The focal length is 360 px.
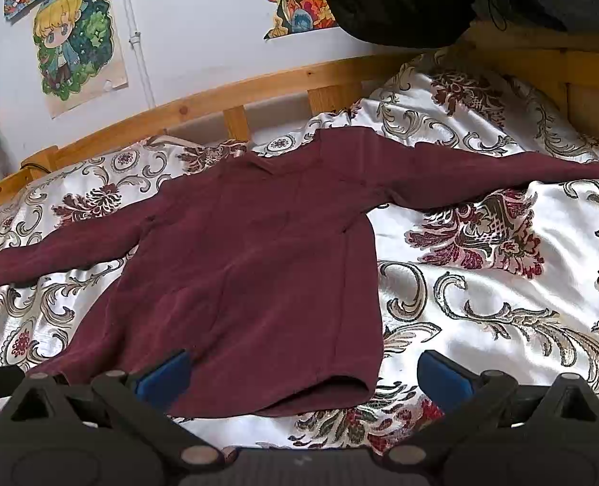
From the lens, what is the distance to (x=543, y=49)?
400 millimetres

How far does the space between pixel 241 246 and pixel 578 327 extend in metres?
0.369

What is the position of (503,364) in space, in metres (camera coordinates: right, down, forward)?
(0.129, 0.075, 0.187)

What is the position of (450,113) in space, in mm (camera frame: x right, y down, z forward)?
(231, -203, 486)

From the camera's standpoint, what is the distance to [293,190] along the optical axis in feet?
1.656

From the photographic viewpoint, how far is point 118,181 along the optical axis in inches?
25.14

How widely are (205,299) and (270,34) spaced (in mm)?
666

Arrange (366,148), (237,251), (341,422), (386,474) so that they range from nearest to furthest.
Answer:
(386,474)
(341,422)
(237,251)
(366,148)

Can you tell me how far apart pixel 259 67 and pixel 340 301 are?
0.663 metres

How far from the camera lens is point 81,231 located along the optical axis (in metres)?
0.508

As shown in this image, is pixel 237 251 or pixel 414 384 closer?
pixel 414 384

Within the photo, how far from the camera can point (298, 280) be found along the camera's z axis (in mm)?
320

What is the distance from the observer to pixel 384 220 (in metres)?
0.404

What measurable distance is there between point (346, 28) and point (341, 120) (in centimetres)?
17.3

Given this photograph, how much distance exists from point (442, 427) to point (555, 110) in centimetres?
55.3

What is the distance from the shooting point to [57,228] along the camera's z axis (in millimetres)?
504

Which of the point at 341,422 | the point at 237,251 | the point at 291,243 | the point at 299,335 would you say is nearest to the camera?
the point at 341,422

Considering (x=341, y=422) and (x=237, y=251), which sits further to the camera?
(x=237, y=251)

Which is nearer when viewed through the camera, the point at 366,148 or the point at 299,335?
the point at 299,335

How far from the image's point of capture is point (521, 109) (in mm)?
456

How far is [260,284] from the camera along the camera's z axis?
32.4 cm

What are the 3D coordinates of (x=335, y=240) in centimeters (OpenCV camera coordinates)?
(3.7, -0.2, 37.3)
